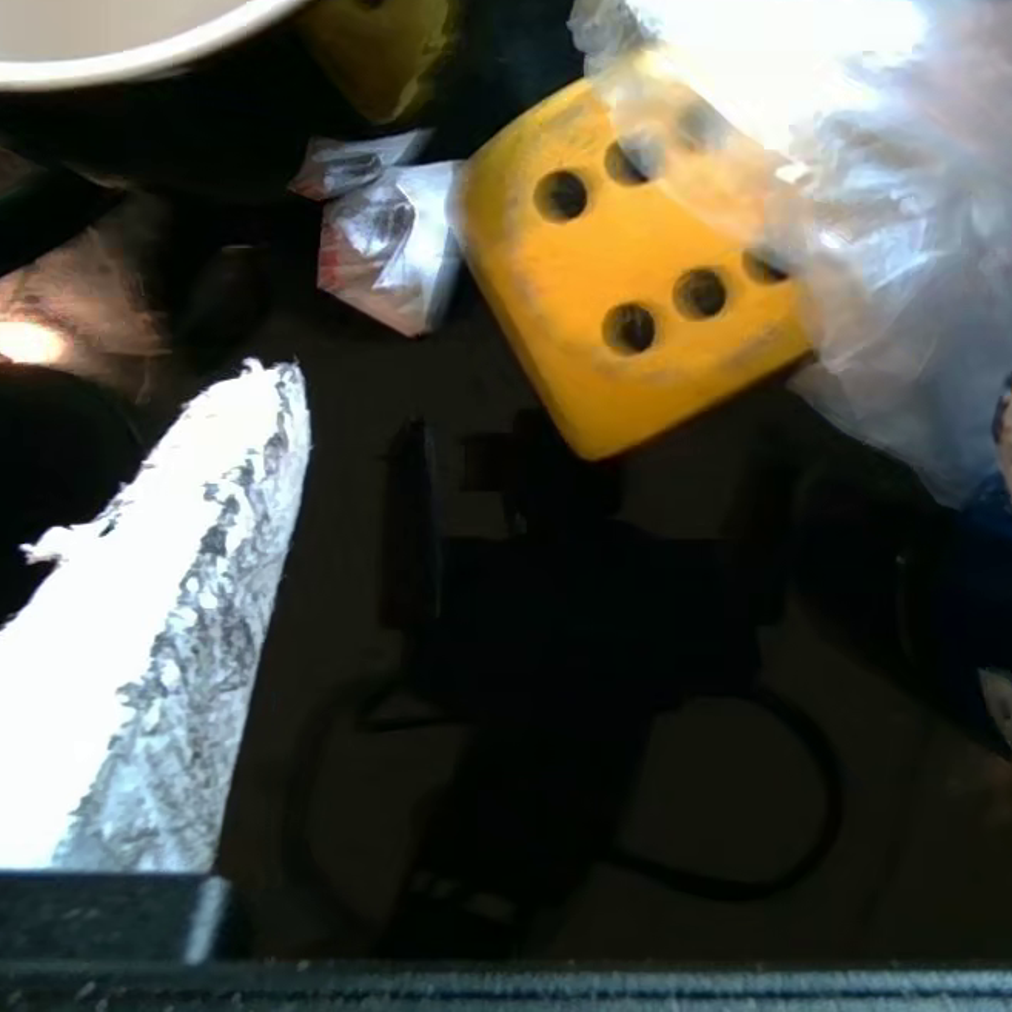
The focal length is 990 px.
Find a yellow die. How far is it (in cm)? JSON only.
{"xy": [630, 271], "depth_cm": 15.1}
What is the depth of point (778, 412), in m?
0.202
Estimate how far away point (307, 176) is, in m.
0.178
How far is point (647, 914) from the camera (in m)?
0.195
